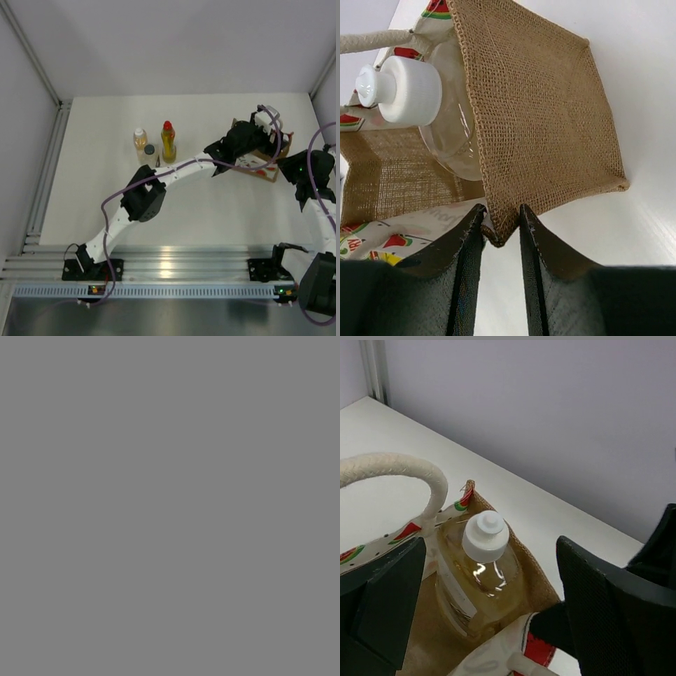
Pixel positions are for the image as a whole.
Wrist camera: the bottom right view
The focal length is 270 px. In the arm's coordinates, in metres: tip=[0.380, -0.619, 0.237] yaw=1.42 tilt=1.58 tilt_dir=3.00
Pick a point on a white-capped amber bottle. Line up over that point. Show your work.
White-capped amber bottle: at (479, 579)
Spot straight below the gripper: (473, 596)
Error right in the picture ≈ 0.003 m
Error up in the picture ≈ 0.009 m
Picture right, in the arm's axes = (cos(yaw), sin(yaw)) = (cos(1.42), sin(1.42)) = (0.150, 0.989)
Picture up, in the arm's axes = (-sin(yaw), cos(yaw)) = (-0.989, 0.150)
Move = error right · picture right + error up · picture up = 0.003 · (0.150, 0.989) + 0.009 · (-0.989, 0.150) = (-0.008, 0.004) m
New position = tip + move = (0.380, -0.619) + (-0.008, 0.004) = (0.372, -0.615) m
Length of the move = √((-0.008)² + 0.004²) = 0.009 m
Lined up to begin with (within 0.02 m)? 0.009 < 0.02, so yes
